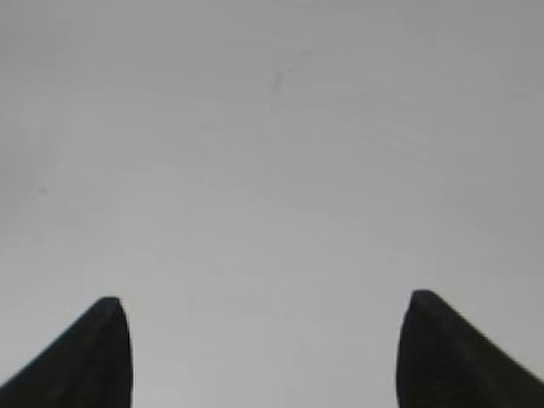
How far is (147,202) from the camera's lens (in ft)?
1.323

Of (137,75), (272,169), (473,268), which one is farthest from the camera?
(137,75)

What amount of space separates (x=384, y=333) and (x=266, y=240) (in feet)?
0.294

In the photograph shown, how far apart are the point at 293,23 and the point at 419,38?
9.8 cm

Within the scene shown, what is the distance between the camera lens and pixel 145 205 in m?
0.402

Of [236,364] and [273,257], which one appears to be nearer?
[236,364]

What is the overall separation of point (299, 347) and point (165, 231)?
0.365 ft

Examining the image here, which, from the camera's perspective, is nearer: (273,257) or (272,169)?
(273,257)

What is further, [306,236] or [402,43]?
[402,43]

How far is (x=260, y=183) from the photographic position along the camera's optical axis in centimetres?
41.2

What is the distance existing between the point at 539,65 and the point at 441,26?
0.261 ft

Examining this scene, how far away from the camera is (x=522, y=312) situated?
0.357m

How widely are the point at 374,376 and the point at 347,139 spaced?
6.59 inches

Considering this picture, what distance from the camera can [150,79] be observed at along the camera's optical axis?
1.537 feet

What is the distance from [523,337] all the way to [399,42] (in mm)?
246

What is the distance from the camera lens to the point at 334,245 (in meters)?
0.384

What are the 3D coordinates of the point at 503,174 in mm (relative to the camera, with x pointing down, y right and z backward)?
(-19, 150, -414)

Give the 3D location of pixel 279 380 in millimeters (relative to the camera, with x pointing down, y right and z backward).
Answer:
(93, 4, -335)

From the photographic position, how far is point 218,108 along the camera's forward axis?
45.1 centimetres

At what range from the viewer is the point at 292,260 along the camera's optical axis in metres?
0.377

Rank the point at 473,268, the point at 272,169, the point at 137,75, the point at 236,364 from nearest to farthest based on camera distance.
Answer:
the point at 236,364 < the point at 473,268 < the point at 272,169 < the point at 137,75

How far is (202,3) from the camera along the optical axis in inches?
20.47

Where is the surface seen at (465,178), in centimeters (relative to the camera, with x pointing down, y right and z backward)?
(-1.7, 12.5, -41.2)
